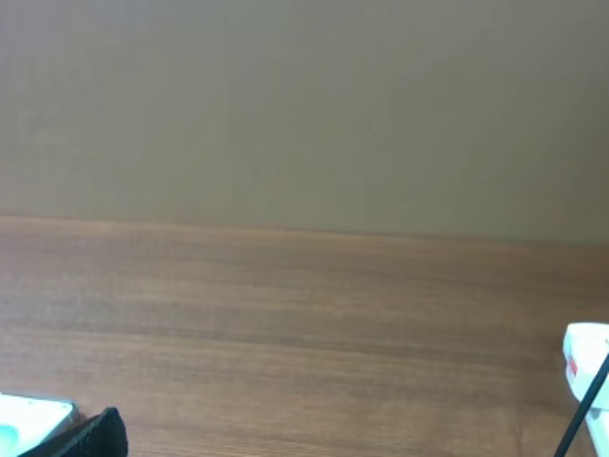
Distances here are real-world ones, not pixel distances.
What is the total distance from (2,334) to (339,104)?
15.26 inches

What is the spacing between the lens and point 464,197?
1.995 ft

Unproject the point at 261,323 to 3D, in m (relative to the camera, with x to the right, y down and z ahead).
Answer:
(-0.036, 0.084, 0.475)

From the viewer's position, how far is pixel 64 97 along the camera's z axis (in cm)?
66.5

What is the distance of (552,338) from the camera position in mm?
428

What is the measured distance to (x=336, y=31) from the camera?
22.32 inches

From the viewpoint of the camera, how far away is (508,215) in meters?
0.606

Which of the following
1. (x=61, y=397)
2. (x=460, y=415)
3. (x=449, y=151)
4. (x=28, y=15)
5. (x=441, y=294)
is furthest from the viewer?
(x=28, y=15)

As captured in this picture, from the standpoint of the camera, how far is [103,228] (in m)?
0.691

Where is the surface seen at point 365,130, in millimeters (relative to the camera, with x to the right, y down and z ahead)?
(71, -111, 602)

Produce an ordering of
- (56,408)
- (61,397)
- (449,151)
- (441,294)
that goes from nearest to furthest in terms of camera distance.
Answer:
1. (56,408)
2. (61,397)
3. (441,294)
4. (449,151)

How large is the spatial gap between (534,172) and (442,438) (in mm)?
361

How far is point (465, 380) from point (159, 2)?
0.493 m

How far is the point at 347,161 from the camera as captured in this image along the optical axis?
24.44 inches

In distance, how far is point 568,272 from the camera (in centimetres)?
53.1

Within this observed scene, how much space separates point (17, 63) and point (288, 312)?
1.442 feet

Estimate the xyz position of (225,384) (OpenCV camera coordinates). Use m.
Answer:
(-0.057, 0.115, 0.402)

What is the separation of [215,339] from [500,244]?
13.60 inches

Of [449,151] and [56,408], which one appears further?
[449,151]

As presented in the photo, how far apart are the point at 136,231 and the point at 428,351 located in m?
0.409

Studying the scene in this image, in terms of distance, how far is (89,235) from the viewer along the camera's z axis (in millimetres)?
676

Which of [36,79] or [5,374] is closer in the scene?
[5,374]

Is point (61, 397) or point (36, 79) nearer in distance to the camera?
point (61, 397)
